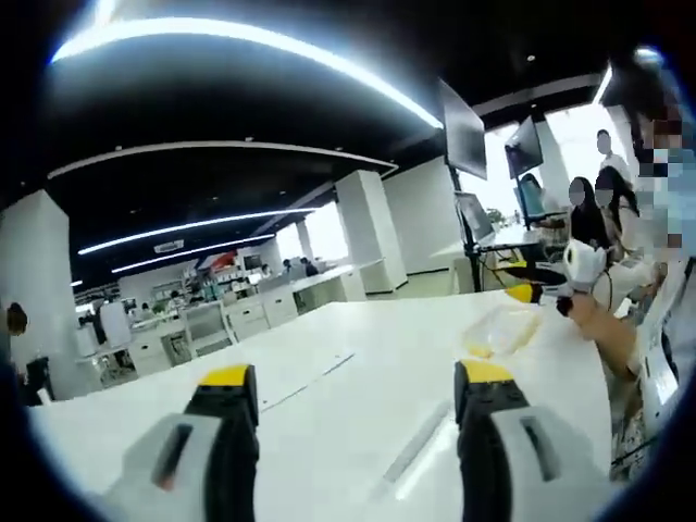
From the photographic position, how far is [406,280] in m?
4.73

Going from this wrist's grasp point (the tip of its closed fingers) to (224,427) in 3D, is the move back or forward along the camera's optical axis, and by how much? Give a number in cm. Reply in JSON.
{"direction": "back", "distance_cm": 7.2}

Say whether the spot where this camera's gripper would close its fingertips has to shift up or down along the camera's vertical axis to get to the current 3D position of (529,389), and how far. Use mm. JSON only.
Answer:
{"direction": "down", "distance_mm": 142}

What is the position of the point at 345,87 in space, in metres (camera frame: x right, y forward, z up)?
(-0.091, 2.004, 1.895)

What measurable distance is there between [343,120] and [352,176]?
1833mm

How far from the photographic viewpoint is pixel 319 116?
2.42m

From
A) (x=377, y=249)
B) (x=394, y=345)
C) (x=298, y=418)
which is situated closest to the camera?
(x=298, y=418)

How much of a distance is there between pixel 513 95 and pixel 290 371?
4.20m

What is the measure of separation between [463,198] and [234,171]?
3145 millimetres

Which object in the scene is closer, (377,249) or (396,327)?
(396,327)

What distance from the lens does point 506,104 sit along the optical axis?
95.30 inches

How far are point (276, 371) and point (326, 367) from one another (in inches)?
5.97

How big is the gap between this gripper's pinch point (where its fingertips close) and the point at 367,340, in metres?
0.55

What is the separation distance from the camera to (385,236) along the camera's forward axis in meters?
4.54

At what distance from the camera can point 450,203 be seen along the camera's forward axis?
14.070ft

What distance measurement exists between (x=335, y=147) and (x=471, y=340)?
3516 millimetres

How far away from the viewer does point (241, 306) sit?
2.35 m

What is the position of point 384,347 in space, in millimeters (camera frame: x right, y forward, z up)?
(80, 564, -226)

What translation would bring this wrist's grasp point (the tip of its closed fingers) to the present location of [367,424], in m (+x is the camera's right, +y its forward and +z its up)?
(0.024, 0.167, -0.205)

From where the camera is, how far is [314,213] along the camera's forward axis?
6007 millimetres

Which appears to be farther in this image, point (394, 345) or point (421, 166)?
point (421, 166)

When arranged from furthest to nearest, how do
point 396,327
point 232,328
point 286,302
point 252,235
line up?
point 252,235
point 286,302
point 232,328
point 396,327

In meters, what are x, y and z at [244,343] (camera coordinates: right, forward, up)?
(-0.485, 0.892, -0.367)

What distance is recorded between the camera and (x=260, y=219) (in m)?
5.02

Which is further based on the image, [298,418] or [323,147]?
[323,147]

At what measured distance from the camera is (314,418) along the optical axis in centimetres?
33.3

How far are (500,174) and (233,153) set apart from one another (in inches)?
175.92
